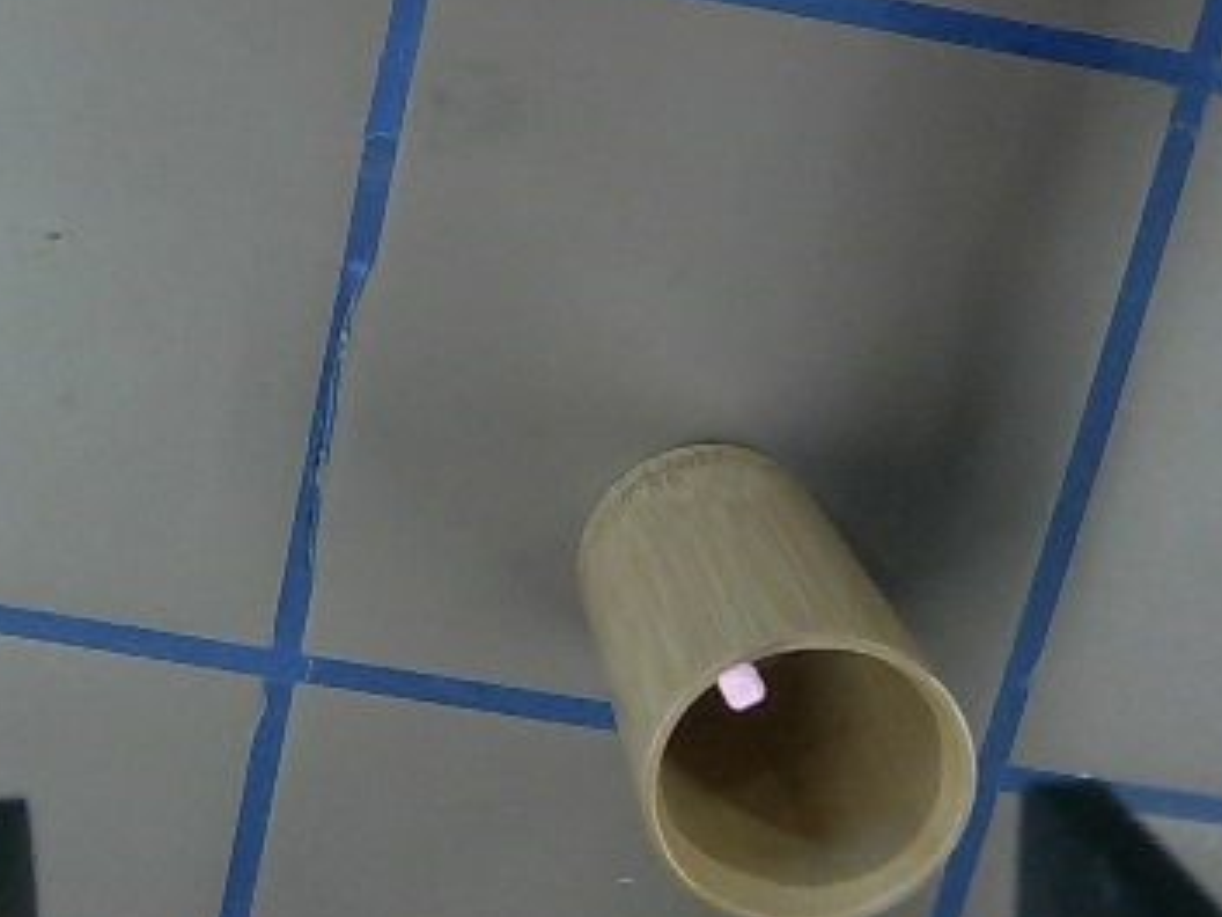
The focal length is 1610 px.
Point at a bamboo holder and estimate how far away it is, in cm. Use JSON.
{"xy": [810, 807], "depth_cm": 44.2}
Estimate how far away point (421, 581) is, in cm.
51.7
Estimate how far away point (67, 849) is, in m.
0.539
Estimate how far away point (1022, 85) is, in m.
0.481
